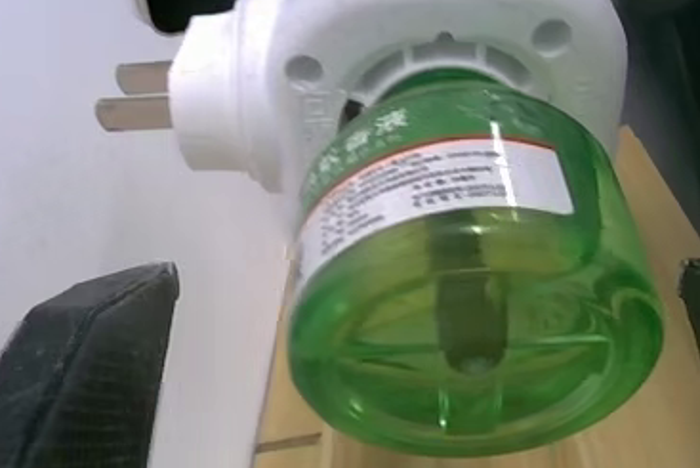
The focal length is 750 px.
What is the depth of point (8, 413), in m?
0.064
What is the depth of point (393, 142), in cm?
9.7
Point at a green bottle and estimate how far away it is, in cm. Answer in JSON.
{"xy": [475, 314], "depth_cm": 9.2}
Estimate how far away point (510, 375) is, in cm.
10.2
